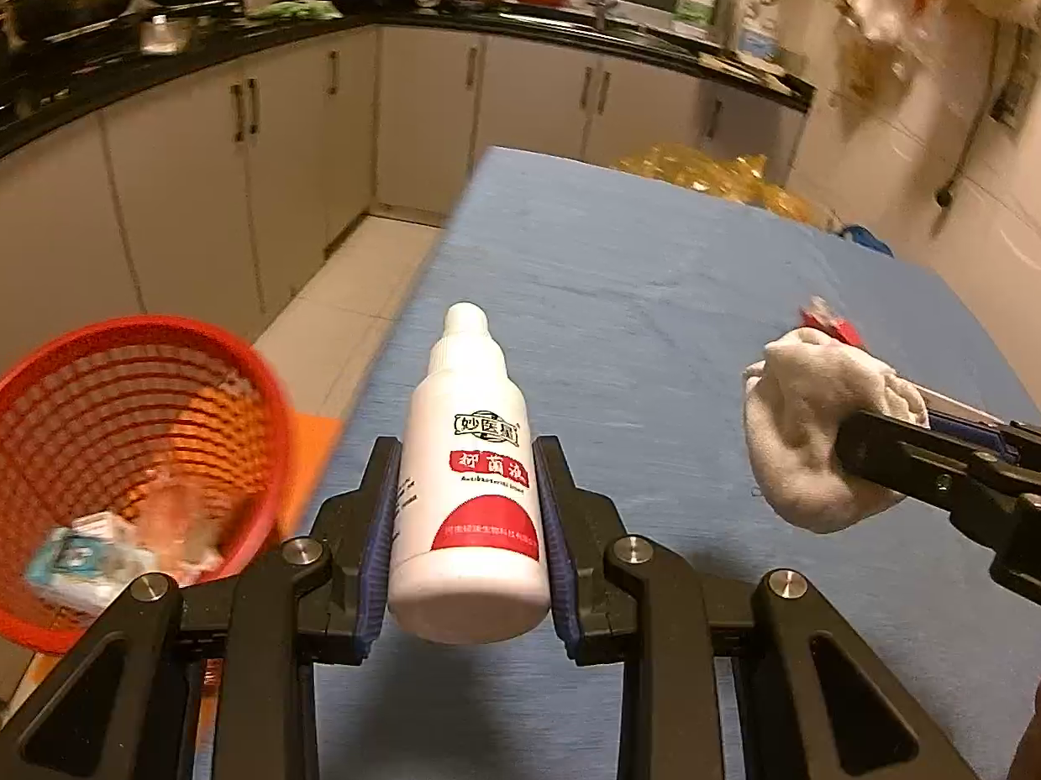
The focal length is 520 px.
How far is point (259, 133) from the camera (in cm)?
104.1
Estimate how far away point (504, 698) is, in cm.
14.1
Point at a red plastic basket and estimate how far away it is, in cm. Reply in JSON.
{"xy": [65, 439], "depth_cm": 24.8}
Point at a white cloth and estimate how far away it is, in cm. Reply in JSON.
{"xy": [807, 382], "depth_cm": 12.8}
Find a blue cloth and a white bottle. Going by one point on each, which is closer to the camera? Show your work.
Blue cloth: pixel (630, 299), depth ≈ 35.0 cm
White bottle: pixel (467, 549), depth ≈ 8.0 cm
Depths: 8.0 < 35.0
Closer: white bottle
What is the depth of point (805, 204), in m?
0.880
